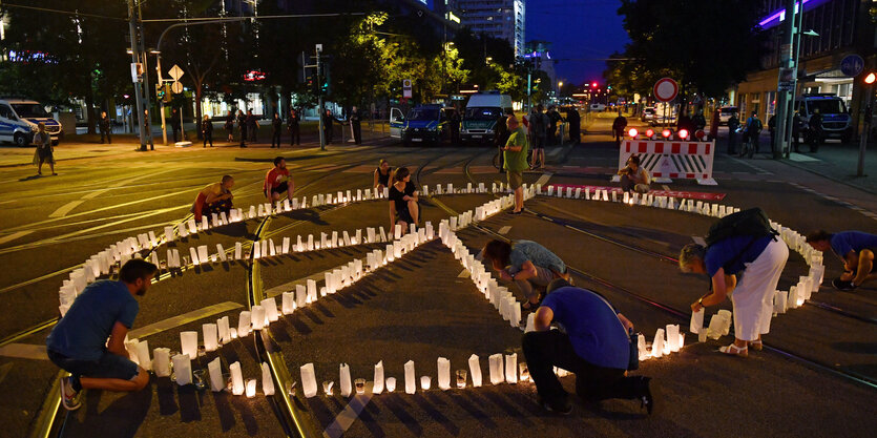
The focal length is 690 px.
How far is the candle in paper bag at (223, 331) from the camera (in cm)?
611.7
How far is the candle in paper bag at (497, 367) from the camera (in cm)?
519.5
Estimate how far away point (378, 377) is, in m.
5.10
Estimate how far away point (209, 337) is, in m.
5.93
